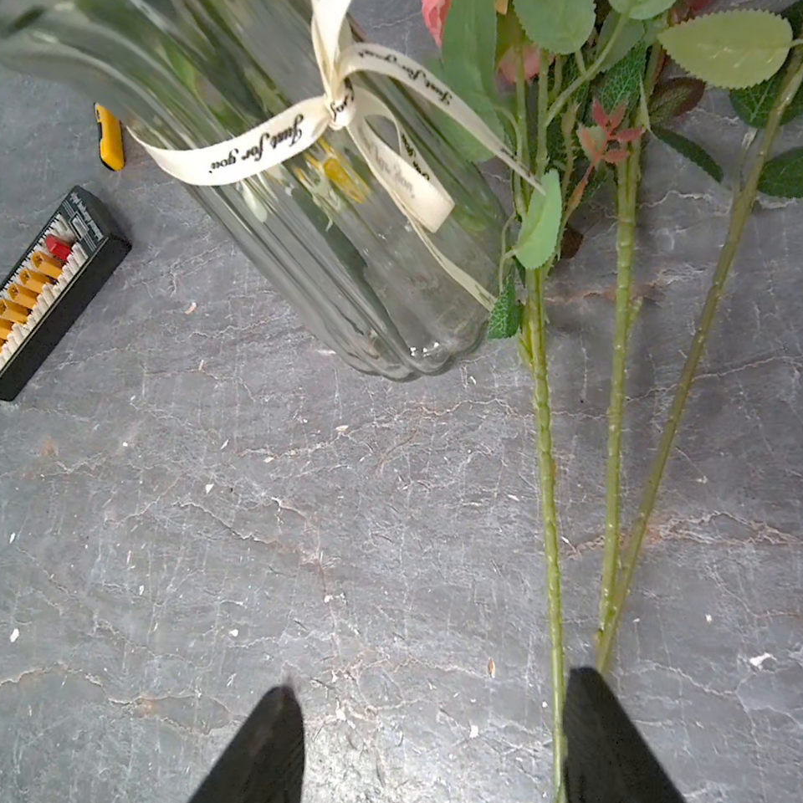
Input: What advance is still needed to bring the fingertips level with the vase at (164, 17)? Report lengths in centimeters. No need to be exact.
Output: approximately 8 cm
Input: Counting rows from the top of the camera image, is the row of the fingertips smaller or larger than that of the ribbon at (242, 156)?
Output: larger
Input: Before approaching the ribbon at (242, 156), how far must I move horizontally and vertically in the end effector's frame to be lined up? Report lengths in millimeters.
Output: left: 50 mm, up: 77 mm
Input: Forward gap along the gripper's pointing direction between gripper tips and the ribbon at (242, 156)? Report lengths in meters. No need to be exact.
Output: approximately 0.10 m
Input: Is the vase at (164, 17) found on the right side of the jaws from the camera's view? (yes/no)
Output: no
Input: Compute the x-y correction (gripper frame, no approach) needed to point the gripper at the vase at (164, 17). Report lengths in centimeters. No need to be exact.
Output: left: 6 cm, up: 10 cm
